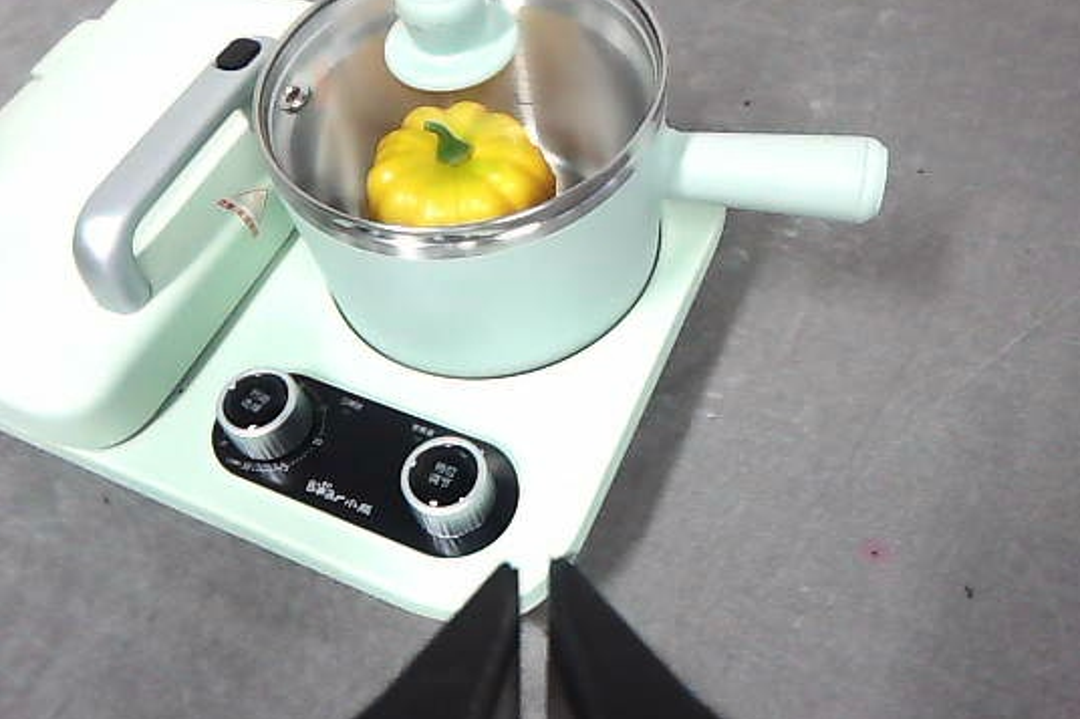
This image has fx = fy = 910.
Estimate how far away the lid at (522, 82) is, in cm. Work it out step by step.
Physical size ≈ 15.3 cm
Opposite edges: (265, 145), (663, 49)
Size in pixels = √((663 − 265)² + (145 − 49)²) = 409 px
Distance = focal length × physical size / size in pixels = 910 × 15.3 / 409 = 34.0 cm
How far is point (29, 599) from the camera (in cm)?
40.8
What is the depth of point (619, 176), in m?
0.317
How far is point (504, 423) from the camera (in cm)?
36.5
